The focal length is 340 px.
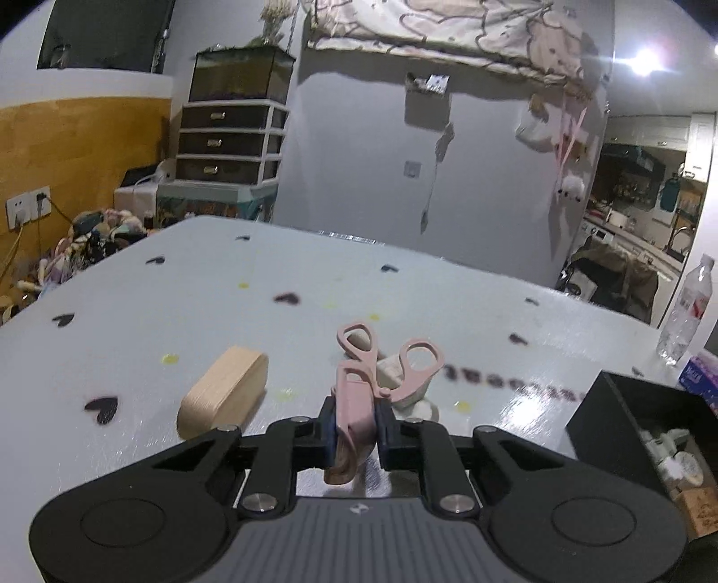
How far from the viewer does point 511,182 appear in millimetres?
1005

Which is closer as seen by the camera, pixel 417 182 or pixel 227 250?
pixel 227 250

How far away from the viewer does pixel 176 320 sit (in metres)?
0.30

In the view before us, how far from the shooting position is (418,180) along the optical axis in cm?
107.1

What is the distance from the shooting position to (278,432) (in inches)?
3.73

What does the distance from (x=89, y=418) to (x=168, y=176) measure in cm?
116.1

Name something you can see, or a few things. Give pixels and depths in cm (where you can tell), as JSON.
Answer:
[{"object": "beige oval block", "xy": [225, 391], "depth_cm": 18.8}, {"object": "small white box", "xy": [393, 369]}, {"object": "pink scissors", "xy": [364, 381]}]

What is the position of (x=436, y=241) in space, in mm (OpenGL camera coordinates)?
(280, 312, -1157)

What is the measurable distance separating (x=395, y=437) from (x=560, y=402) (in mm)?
281

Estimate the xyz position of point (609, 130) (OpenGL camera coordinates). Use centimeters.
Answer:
(237.8, 187.4, -207.8)

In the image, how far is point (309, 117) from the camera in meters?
1.01

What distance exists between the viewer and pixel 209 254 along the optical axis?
17.87 inches

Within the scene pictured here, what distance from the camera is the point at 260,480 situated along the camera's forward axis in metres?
0.07

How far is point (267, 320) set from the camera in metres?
0.33

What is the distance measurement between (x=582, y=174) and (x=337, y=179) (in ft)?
2.96

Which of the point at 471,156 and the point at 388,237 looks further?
the point at 388,237

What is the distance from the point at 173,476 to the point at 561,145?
1.30m

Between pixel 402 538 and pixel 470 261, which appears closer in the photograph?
pixel 402 538
